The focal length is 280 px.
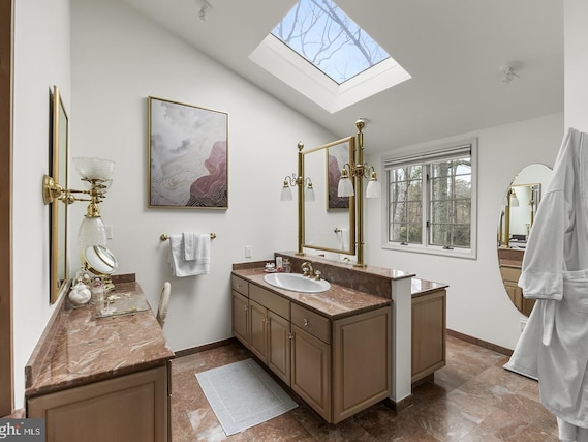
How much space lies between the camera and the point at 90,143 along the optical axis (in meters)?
2.40

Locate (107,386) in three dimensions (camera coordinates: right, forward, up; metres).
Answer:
(-0.71, 1.11, -0.63)

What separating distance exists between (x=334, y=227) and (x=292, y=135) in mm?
1316

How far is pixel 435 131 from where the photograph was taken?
121 inches

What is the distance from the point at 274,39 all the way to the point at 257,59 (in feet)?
0.93

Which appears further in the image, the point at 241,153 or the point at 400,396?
the point at 241,153

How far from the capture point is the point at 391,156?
3.76m

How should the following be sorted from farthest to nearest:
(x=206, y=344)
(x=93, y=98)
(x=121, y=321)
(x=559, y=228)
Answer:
(x=206, y=344), (x=93, y=98), (x=121, y=321), (x=559, y=228)

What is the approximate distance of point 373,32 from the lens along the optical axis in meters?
2.11

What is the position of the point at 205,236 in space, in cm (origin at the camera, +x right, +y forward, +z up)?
(-85, 278, -15)

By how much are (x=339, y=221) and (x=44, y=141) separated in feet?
6.93

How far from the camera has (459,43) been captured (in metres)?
1.98

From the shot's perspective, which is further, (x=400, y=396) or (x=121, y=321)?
(x=400, y=396)

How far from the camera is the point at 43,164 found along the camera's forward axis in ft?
4.19

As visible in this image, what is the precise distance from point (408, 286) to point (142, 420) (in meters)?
1.70

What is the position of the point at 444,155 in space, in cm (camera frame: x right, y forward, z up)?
(171, 317, 74)

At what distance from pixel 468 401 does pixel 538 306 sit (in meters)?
1.31

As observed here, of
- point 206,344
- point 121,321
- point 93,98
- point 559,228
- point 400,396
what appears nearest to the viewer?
point 559,228

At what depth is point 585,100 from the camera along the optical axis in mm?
1103

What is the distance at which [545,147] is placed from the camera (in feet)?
7.94

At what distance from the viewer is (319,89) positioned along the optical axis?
3.18 m

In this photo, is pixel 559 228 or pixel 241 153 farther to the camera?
pixel 241 153

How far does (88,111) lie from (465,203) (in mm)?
3712
